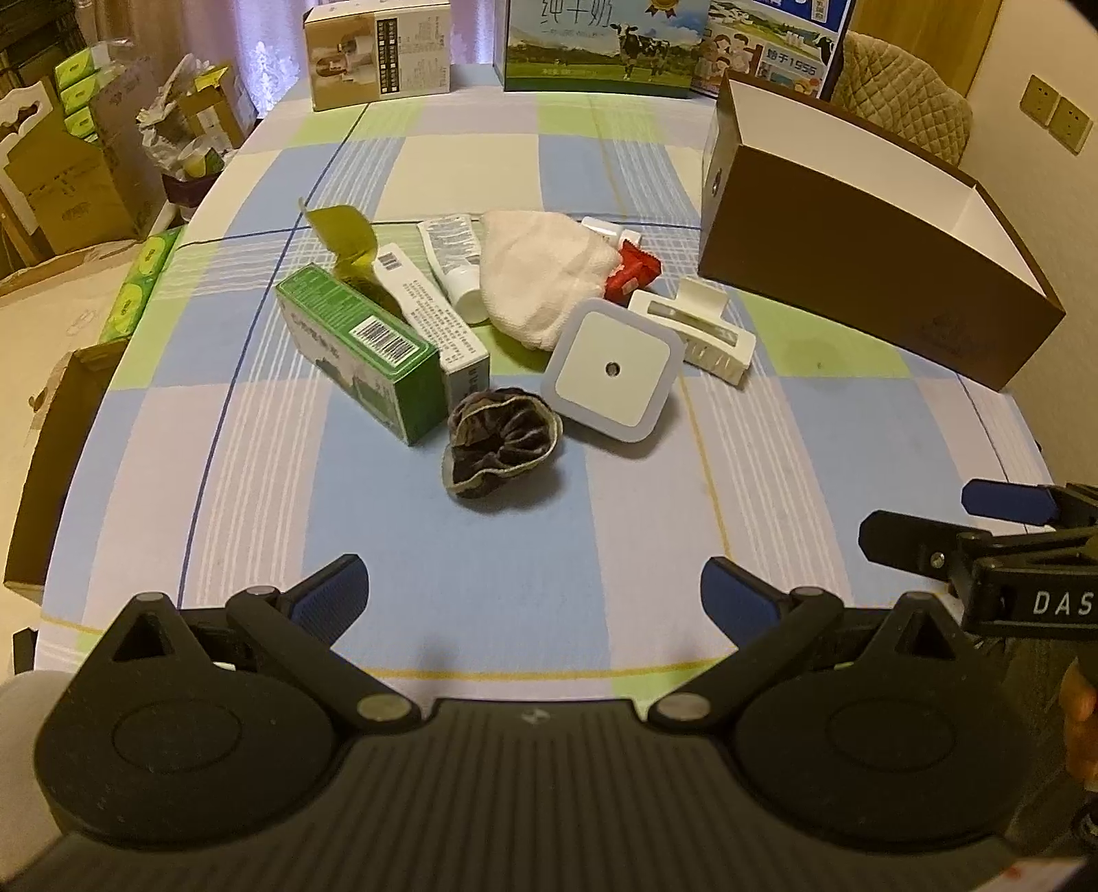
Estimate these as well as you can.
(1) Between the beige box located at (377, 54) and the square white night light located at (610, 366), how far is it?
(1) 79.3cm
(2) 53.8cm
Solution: 2
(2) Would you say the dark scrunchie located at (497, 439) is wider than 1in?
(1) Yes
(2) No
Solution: 1
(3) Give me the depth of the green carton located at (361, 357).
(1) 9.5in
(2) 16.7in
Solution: 1
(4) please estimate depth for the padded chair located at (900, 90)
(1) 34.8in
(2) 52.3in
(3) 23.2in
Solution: 3
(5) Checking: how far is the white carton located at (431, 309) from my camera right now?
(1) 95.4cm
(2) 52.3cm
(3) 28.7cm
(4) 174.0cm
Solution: 3
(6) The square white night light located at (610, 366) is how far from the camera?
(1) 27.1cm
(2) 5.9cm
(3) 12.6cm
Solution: 1
